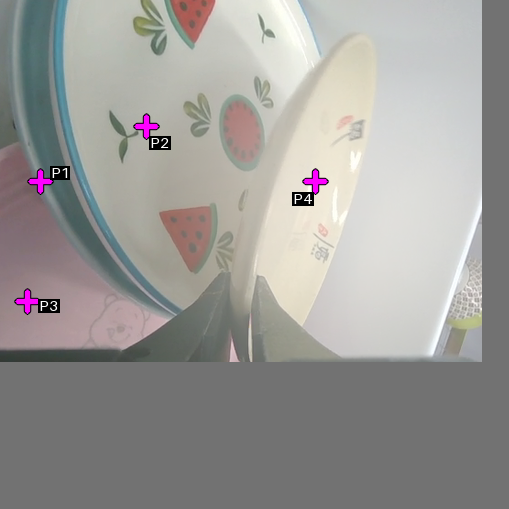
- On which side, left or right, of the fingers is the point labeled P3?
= left
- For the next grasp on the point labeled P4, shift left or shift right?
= right
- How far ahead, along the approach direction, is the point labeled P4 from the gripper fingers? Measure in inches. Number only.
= 2.7
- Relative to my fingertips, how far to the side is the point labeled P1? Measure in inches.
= 2.5 to the left
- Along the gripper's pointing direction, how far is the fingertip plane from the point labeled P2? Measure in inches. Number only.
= 1.8
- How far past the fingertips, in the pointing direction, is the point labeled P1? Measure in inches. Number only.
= 0.2
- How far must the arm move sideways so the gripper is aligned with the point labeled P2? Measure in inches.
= 1.5 to the left
